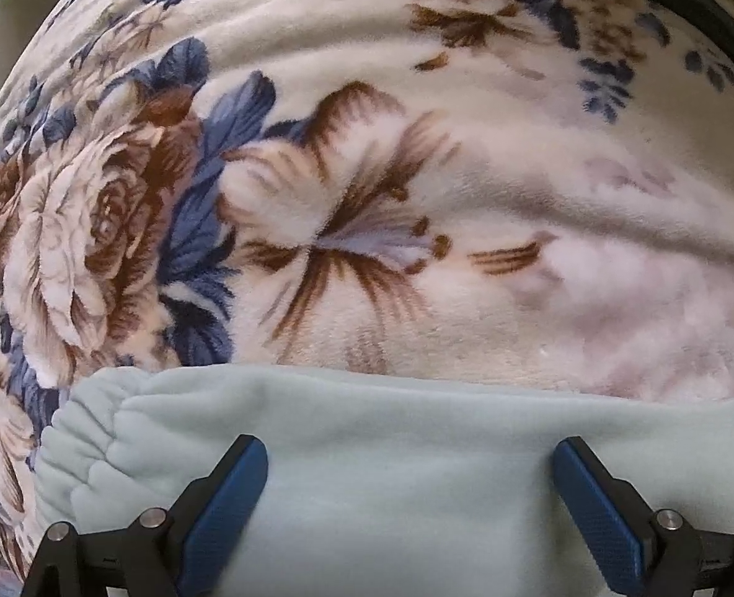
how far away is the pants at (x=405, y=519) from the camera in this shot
Roughly 10.4 centimetres from the viewpoint.
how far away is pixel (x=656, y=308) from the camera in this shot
Roughly 12.3 centimetres from the viewpoint.
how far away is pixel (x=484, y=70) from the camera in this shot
Roughly 14.3 centimetres from the viewpoint.
